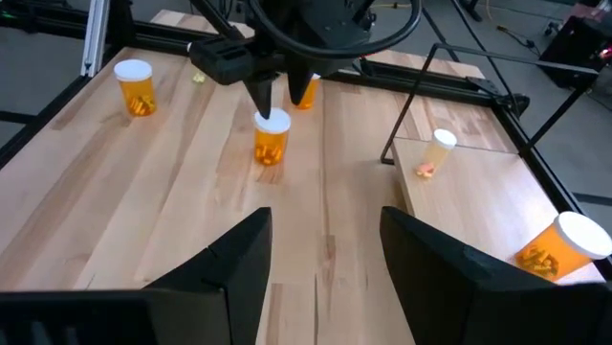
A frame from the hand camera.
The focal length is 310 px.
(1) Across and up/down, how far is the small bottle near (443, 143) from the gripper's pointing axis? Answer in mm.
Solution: To line the gripper up with the small bottle near (443, 143) in its own frame, it should move 142 mm right and 37 mm down.
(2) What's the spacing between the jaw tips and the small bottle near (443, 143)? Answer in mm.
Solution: roughly 277 mm
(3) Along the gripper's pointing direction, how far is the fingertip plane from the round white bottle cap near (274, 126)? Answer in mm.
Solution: 283 mm or so.
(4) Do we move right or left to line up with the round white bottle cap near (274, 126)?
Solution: Left for the round white bottle cap near (274, 126).
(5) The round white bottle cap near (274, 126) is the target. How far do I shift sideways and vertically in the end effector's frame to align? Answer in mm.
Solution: It's 48 mm left and 29 mm down in the gripper's frame.
